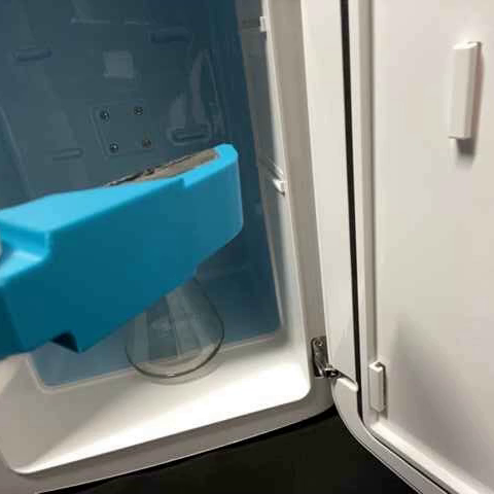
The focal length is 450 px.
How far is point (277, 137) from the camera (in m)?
0.265
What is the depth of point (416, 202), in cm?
20.9
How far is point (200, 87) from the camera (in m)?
0.422
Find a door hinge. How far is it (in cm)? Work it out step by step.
Pixel: (323, 369)
Edge pixels: (319, 336), (327, 377)
Size in the image = sqrt((327 - 319)**2 + (377 - 336)**2) = 42 px
Physical size ~ 2.8 cm
Depth = focal length * physical size / size in the image = 450 * 2.8 / 42 = 30.0 cm
